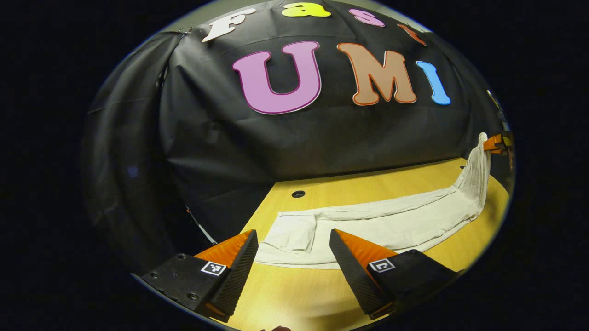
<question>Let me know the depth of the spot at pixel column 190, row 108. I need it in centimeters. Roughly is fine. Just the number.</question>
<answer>43</answer>
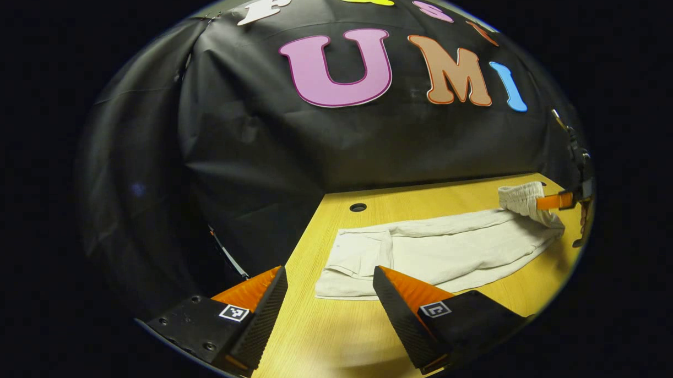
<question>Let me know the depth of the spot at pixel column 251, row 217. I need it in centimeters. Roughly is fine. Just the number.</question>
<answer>60</answer>
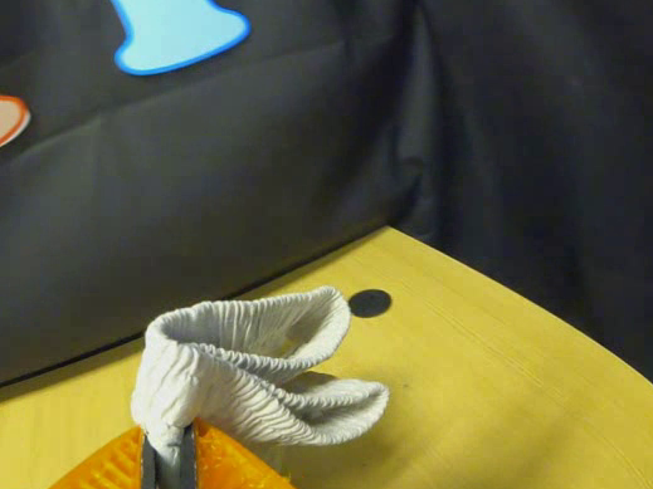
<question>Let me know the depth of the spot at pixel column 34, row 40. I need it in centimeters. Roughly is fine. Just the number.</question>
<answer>30</answer>
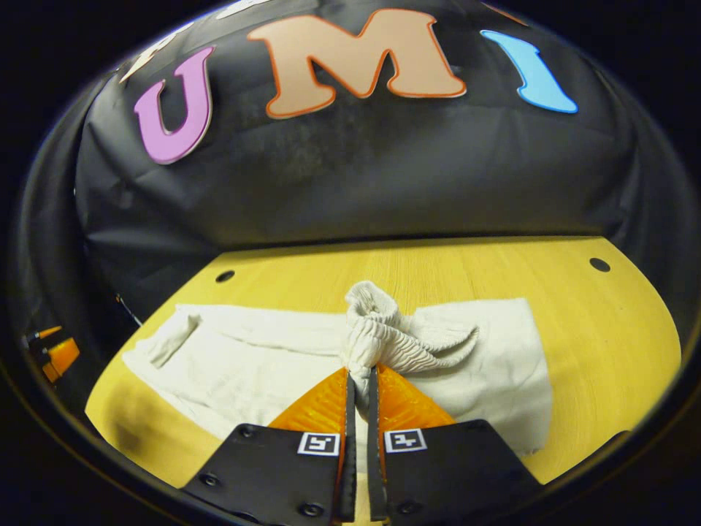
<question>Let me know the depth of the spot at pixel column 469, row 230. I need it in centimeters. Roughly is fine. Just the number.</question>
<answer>43</answer>
